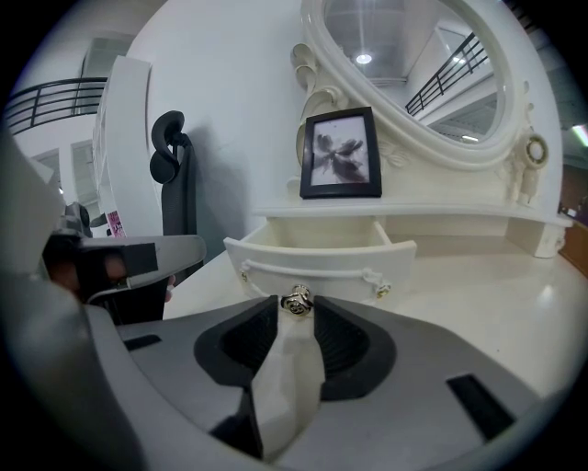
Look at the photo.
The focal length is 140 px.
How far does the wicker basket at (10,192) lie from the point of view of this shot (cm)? No wicker basket visible.
